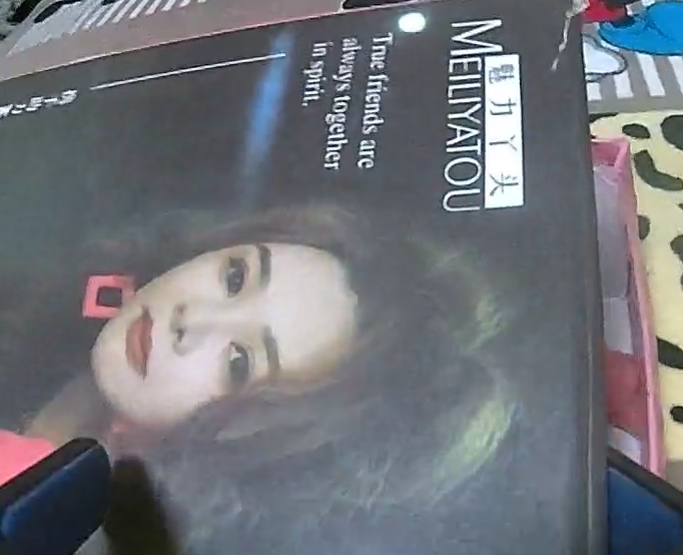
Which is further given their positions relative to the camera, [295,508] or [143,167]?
[143,167]

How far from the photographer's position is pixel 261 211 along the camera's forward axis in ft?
0.531

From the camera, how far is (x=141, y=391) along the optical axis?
0.147 meters

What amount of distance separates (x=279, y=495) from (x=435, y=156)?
0.076 meters

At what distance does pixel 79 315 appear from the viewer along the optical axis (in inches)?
6.43

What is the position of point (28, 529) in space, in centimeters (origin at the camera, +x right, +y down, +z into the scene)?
(-4.3, 3.5, 9.2)

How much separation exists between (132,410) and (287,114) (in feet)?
0.255

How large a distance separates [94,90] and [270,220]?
0.082 meters

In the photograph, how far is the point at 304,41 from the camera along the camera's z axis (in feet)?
0.609

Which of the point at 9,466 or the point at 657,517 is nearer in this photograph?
the point at 657,517

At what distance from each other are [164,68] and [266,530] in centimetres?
13.2

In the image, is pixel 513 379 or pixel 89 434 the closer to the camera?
pixel 513 379

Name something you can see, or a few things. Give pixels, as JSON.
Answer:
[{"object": "pink box", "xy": [630, 314]}]

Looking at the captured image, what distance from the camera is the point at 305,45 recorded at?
18.5 centimetres

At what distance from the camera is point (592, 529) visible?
10.7 cm

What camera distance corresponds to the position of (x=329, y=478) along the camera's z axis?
125 mm

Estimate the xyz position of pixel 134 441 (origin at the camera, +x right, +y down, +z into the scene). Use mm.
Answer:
(-41, 32, 140)

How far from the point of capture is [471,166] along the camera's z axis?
0.150 meters
